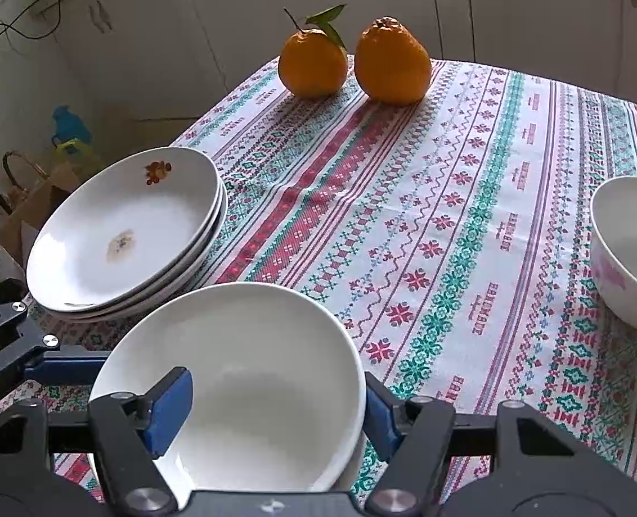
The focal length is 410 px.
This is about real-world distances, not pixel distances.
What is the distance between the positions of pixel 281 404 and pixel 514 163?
11.32 inches

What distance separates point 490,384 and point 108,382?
19.2cm

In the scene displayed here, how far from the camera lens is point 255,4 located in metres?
1.040

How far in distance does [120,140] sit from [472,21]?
1.527 meters

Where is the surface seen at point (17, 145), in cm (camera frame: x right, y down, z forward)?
(-122.0, -49.2, 136.1)

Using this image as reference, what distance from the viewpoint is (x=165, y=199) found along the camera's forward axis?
0.348 meters

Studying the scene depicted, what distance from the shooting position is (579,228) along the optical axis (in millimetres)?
269

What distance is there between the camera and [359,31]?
1002 millimetres

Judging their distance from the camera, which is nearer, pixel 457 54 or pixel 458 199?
pixel 458 199

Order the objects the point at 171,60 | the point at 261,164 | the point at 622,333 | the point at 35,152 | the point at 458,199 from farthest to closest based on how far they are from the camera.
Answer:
the point at 35,152 → the point at 171,60 → the point at 261,164 → the point at 458,199 → the point at 622,333

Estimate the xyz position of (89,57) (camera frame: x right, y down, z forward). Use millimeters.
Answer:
(-937, -876, 1437)

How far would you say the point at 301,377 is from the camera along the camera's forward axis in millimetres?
151

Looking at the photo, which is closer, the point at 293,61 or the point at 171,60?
the point at 293,61

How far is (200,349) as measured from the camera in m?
0.165

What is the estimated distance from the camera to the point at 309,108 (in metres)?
0.448

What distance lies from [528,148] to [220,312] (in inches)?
12.36

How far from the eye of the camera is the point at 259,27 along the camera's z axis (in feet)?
3.615

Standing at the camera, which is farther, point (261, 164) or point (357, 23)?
point (357, 23)

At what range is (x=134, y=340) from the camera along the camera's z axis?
0.517ft

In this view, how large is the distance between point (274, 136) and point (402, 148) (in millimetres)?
133

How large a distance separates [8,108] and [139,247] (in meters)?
1.593

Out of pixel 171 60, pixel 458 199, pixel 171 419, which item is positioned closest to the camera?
pixel 171 419

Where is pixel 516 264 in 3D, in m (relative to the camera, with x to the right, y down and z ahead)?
(0.133, 0.002, 0.260)
